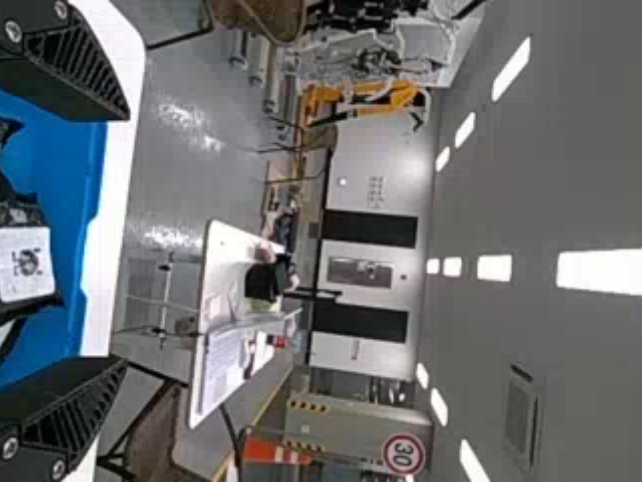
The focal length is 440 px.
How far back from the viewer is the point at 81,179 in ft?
1.448

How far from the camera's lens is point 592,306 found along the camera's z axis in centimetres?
307.6

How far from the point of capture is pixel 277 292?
166.9 cm

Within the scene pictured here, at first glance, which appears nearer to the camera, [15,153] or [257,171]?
[15,153]

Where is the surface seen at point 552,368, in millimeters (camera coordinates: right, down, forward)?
(1810, 1003, 3551)

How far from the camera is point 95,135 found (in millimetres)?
443

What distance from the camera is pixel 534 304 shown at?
158.11 inches

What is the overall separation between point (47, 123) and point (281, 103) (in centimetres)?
488.4

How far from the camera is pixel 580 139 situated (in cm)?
350.7

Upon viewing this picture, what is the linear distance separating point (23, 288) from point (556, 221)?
4.048m

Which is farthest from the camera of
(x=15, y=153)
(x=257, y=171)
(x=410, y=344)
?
(x=410, y=344)

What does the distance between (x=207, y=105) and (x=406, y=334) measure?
24.964ft

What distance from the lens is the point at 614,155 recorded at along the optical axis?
118.64 inches

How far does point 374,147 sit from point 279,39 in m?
7.989

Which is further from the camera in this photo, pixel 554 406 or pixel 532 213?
pixel 532 213

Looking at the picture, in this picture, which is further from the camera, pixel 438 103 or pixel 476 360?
pixel 438 103

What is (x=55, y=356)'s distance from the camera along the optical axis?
42.7cm

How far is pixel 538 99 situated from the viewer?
4448mm

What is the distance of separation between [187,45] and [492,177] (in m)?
4.267

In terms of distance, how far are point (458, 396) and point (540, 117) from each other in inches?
149.18

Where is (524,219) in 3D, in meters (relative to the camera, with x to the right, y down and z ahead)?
(2.017, -0.211, 4.487)

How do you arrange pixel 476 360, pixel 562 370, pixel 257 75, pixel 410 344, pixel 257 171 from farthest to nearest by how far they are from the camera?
pixel 410 344, pixel 476 360, pixel 257 171, pixel 257 75, pixel 562 370

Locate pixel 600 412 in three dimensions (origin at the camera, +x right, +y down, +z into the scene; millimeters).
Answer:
(1751, 1081, 2863)
